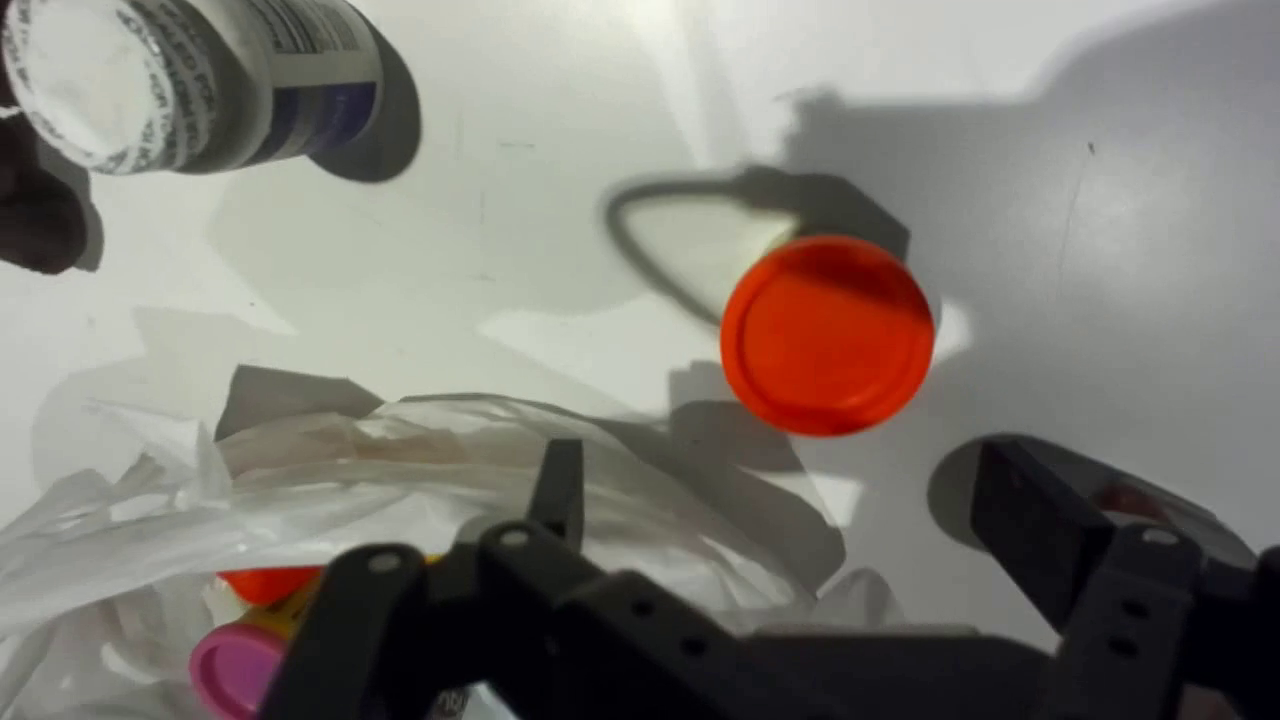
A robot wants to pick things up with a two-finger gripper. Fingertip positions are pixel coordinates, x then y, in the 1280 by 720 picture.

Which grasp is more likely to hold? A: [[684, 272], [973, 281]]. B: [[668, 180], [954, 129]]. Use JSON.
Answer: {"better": "A", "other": "slips"}

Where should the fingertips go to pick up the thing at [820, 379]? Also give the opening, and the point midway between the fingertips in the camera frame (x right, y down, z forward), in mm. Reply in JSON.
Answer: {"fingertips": [[692, 318], [958, 287]], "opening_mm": 73, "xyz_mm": [50, -17, 206]}

